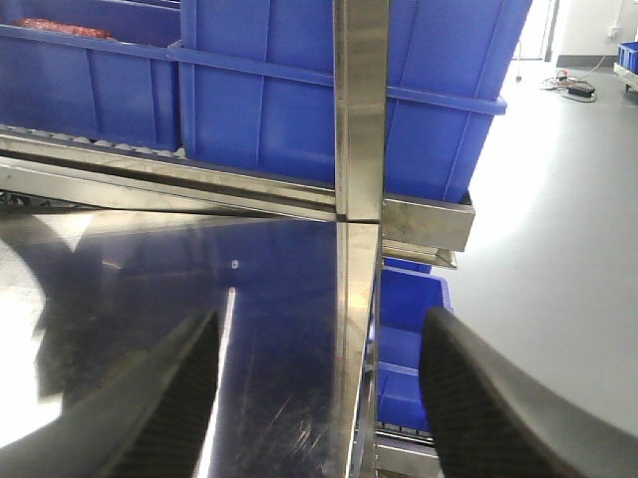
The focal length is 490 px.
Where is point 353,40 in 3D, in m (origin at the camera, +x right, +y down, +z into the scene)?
(0.039, -0.211, 0.573)

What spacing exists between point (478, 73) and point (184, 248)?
0.45 m

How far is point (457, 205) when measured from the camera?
2.370 feet

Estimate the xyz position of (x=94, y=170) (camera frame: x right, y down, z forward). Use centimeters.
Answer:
(-34.8, -8.0, 76.7)

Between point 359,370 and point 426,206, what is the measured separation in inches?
13.09

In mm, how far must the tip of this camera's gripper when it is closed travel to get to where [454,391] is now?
35

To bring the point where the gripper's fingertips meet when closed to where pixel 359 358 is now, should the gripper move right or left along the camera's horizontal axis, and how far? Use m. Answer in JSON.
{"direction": "right", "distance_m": 0.036}

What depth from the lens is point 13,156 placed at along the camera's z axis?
0.77m

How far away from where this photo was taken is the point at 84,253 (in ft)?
2.06

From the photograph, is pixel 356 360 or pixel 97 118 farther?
pixel 97 118

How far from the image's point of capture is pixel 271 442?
1.255 ft

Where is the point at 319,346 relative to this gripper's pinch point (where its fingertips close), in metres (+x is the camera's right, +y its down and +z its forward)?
(0.000, 0.088, 0.352)

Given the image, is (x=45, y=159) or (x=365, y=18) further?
(x=45, y=159)

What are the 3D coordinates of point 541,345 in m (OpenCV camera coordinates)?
(0.700, 0.388, 1.575)

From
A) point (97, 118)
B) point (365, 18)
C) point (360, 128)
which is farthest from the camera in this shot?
point (97, 118)

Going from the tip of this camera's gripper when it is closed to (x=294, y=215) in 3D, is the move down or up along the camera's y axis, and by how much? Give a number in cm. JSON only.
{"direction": "up", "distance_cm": 4.0}

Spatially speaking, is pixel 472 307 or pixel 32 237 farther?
pixel 472 307

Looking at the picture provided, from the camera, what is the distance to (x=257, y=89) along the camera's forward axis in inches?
27.97

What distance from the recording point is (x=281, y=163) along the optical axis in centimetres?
76.4

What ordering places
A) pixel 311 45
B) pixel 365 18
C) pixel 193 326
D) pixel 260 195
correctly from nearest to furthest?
1. pixel 193 326
2. pixel 365 18
3. pixel 311 45
4. pixel 260 195

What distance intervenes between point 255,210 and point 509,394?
0.65 meters

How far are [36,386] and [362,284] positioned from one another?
0.33 metres

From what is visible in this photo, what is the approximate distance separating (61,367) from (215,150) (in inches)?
16.10

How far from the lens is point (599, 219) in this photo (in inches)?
86.93

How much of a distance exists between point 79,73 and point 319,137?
395 mm

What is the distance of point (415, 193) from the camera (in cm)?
75.6

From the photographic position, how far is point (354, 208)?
0.68 metres
